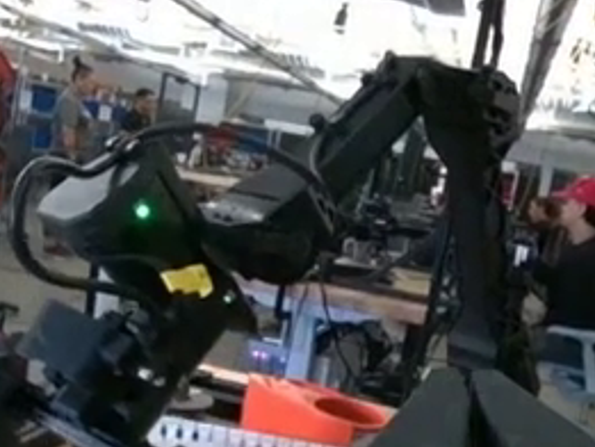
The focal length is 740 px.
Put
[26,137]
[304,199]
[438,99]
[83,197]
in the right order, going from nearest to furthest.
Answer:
1. [83,197]
2. [304,199]
3. [438,99]
4. [26,137]

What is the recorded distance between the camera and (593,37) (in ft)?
15.35

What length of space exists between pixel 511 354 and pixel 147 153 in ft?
1.41

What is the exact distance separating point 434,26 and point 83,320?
5043 mm

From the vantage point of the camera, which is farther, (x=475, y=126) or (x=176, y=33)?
(x=176, y=33)

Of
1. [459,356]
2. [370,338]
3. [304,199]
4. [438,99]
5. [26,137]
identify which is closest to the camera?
[304,199]

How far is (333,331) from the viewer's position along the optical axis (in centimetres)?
252.6

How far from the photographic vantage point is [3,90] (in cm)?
514.7

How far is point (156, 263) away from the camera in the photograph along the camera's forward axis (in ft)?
1.45

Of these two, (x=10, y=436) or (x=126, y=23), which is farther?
(x=126, y=23)

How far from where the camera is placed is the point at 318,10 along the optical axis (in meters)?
5.20

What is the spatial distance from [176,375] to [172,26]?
16.936 ft

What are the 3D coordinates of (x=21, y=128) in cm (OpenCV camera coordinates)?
(-178.6, -61.0, 519.1)

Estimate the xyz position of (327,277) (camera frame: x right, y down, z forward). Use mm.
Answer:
(106, 183, 2501)

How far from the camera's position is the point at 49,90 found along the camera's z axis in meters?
5.23

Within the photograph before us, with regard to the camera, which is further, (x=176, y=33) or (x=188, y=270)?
(x=176, y=33)

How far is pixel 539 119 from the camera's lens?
189.10 inches

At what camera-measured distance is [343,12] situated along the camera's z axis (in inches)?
201.92

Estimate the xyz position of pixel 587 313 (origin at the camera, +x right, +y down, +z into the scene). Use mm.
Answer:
(1015, 314, 2469)

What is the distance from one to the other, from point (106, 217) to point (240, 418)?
1.483ft

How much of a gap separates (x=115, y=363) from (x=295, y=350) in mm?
2124

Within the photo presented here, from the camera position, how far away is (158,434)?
24.91 inches

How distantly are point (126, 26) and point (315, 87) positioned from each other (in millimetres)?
1364
